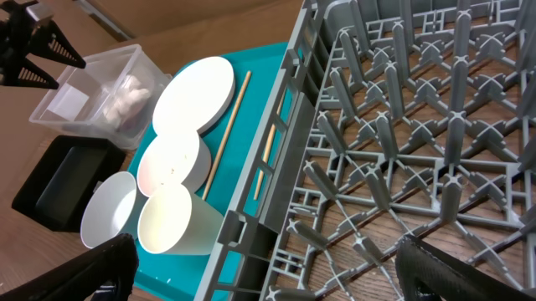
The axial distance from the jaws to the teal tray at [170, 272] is 0.19 meters.
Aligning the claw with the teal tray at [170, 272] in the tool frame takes 0.13 meters left and 0.23 meters down.
